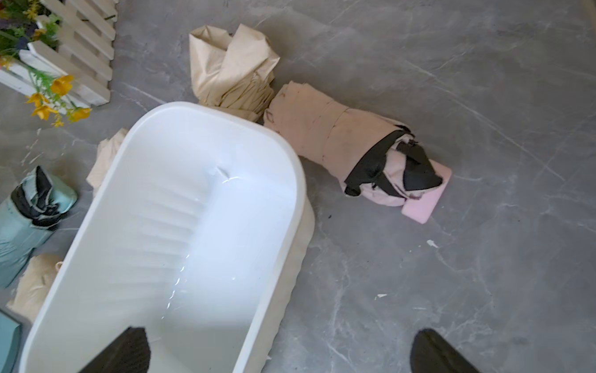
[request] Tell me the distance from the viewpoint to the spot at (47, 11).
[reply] About 35.3 centimeters from the camera.
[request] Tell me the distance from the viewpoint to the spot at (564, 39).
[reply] About 32.5 centimeters from the camera.
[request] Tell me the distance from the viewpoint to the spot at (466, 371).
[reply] About 8.0 centimeters from the camera.
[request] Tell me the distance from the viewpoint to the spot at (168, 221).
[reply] About 30.6 centimeters from the camera.
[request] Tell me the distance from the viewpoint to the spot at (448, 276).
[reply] About 29.7 centimeters from the camera.
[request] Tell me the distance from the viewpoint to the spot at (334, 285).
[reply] About 31.5 centimeters from the camera.
